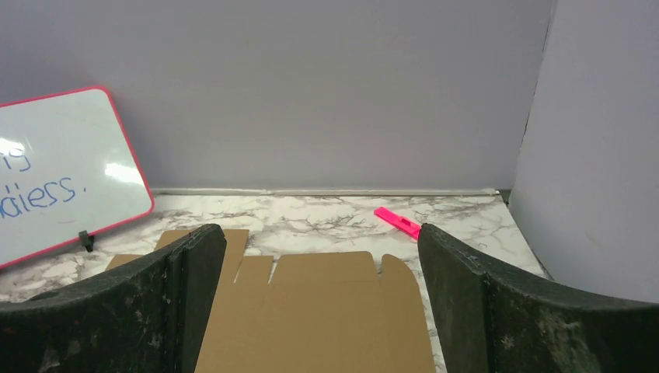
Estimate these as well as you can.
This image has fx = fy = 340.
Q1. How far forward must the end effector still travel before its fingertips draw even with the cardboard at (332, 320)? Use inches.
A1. 3.3 in

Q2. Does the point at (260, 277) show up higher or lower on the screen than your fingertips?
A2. lower

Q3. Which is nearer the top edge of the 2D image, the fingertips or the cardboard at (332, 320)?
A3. the fingertips

